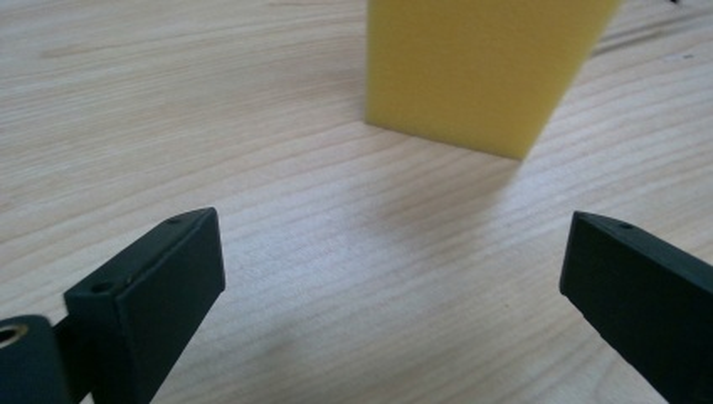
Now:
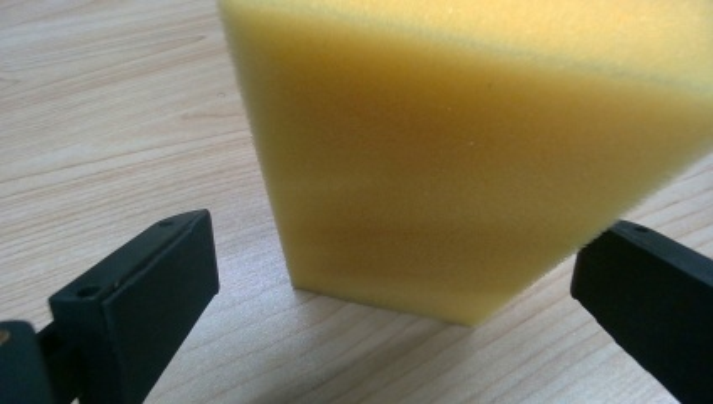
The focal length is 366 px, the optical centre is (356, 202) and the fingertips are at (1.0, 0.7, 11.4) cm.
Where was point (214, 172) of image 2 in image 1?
[297, 43]
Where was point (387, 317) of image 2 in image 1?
[444, 150]
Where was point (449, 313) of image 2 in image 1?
[498, 147]
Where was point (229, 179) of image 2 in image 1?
[309, 49]
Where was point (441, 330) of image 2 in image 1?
[490, 163]
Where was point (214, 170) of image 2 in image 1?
[297, 42]
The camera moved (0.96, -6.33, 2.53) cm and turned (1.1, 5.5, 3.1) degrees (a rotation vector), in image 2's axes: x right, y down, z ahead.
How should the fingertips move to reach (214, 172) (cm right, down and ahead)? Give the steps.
Match in image 1: (297, 43)
Lens distortion: small
Without the rotation = (297, 43) rotated by (-1.1, -5.5, -3.1) degrees = (252, 52)
Shift in y = 52 - 172 = -120 px
Pixels from centre = 52 - 202 = -150 px
Depth = (focal length · move down - pixels from centre · move ahead) / shift = (366 · (-6.33) - (-150) · 2.53) / (-120) = (-2316.78 - (-379.5)) / (-120) = -1937.28 / (-120) = 16.1 cm
Right of the camera = (x - centre x) · depth / focal length = (214 - 356) · 16.1 / 366 = -6.2 cm
Down from the camera = (y - centre y) · depth / focal length = (172 - 202) · 16.1 / 366 = -1.3 cm
From the fingertips = (right, down, depth) - fingertips = (-6.2, -1.3, 16.1) - (1.0, 0.7, 11.4) = (-7.2, -2.0, 4.7) cm
If I closed now, would that point be between the fingertips? no
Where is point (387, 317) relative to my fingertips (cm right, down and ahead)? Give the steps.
Match in image 1: (444, 150)
Lens distortion: small
Without the rotation = (444, 150) rotated by (-1.1, -5.5, -3.1) degrees = (405, 154)
Shift in y = 154 - 317 = -163 px
Pixels from centre = 154 - 202 = -48 px
Depth = (focal length · move down - pixels from centre · move ahead) / shift = (366 · (-6.33) - (-48) · 2.53) / (-163) = (-2316.78 - (-121.44)) / (-163) = -2195.34 / (-163) = 13.5 cm
Right of the camera = (x - centre x) · depth / focal length = (387 - 356) · 13.5 / 366 = 1.1 cm
Down from the camera = (y - centre y) · depth / focal length = (317 - 202) · 13.5 / 366 = 4.2 cm
From the fingertips = (right, down, depth) - fingertips = (1.1, 4.2, 13.5) - (1.0, 0.7, 11.4) = (0.1, 3.5, 2.1) cm
If I closed now, would that point be between the fingertips? no
